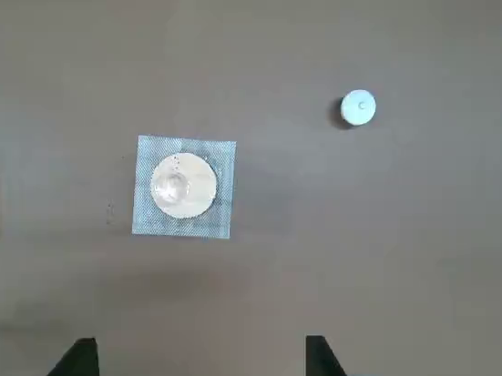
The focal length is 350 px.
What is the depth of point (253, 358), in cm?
60.0
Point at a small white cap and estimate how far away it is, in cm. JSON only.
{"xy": [357, 105], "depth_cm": 53.1}
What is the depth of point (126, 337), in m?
0.60
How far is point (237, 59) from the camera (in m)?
0.56
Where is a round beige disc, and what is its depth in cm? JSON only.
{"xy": [183, 182], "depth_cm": 44.4}
